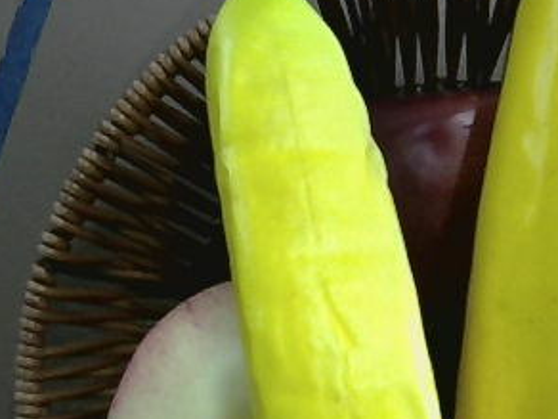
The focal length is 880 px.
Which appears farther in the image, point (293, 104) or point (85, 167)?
point (85, 167)

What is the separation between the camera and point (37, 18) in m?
0.28

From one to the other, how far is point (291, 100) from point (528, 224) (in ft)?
0.17

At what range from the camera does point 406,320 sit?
0.538 feet

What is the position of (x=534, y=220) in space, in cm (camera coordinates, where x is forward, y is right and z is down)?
(16.8, 4.7, 0.2)

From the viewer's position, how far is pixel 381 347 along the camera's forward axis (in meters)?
0.16

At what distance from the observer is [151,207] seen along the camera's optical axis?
246 mm

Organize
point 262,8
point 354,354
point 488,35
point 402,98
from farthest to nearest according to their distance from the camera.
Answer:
1. point 488,35
2. point 402,98
3. point 262,8
4. point 354,354

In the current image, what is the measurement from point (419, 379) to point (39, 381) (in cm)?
11.4

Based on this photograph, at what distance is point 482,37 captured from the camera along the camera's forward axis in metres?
0.24

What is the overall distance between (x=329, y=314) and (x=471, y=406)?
37 millimetres

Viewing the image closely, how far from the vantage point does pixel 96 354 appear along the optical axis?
244 millimetres

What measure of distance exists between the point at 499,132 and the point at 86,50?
0.479ft

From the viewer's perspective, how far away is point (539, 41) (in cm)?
17.9

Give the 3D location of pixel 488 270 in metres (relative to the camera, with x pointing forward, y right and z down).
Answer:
(0.174, 0.040, 0.012)

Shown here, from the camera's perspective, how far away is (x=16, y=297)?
277 millimetres

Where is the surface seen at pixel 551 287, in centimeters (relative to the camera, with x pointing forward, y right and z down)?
(16.6, 4.9, 1.4)

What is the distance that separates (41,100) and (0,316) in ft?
0.23

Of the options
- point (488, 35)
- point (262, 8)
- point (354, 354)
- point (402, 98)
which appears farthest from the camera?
point (488, 35)

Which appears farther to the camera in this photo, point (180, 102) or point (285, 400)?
point (180, 102)

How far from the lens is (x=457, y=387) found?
7.19 inches

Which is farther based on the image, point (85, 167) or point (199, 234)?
point (199, 234)

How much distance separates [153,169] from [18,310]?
73mm
